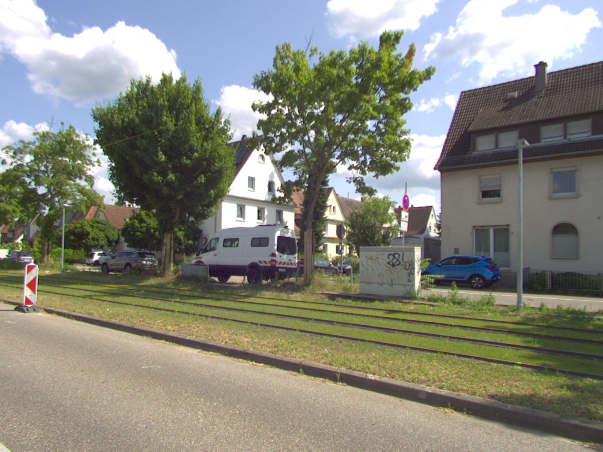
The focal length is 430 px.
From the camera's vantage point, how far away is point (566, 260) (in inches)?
879

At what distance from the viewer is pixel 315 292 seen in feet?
52.3

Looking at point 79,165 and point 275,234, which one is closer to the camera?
point 275,234

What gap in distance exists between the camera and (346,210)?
6859cm

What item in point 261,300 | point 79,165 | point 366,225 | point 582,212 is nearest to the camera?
point 261,300

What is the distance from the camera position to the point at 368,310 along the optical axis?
39.9 feet

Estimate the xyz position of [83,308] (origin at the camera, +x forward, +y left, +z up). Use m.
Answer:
(10.53, 5.61, -2.06)

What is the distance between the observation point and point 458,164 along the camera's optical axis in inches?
996

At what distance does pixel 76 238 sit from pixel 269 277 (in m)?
36.5

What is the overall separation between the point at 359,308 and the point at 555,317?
4803 millimetres

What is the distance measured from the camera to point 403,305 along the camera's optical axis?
1314 centimetres

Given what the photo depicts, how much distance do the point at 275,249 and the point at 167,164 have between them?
22.4 ft

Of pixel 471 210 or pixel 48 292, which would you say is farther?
pixel 471 210

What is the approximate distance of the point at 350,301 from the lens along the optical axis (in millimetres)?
13996

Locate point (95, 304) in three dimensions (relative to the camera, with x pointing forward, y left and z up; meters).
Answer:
(11.81, 5.93, -2.20)

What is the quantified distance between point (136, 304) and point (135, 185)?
11.9m

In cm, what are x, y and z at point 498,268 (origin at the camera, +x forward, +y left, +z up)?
(2207, -969, -208)

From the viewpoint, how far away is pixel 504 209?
24083 millimetres

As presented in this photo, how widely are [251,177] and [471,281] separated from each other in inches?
929

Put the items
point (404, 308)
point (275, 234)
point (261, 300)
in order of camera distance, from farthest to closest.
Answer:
point (275, 234), point (261, 300), point (404, 308)

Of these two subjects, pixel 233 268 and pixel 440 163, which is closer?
pixel 233 268

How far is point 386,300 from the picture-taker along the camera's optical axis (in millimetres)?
13893

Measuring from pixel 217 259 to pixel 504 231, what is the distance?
15750 mm
